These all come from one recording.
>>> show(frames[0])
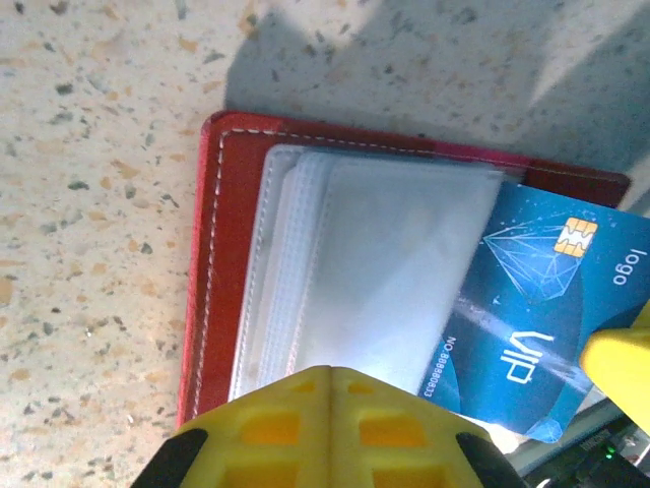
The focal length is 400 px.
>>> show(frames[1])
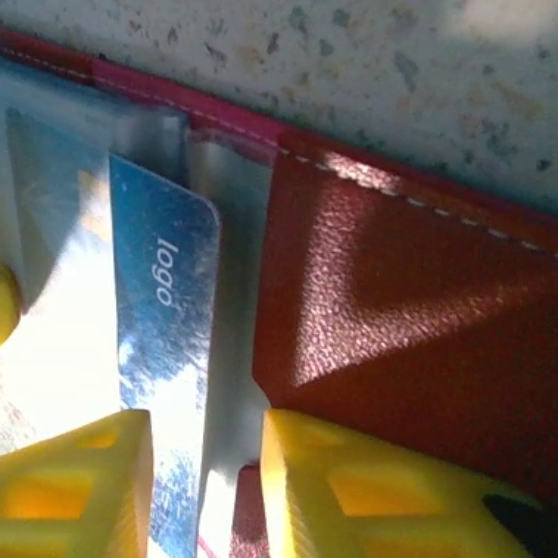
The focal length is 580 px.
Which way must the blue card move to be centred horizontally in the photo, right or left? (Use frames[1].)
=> Right.
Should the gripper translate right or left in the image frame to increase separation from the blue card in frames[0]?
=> Left.
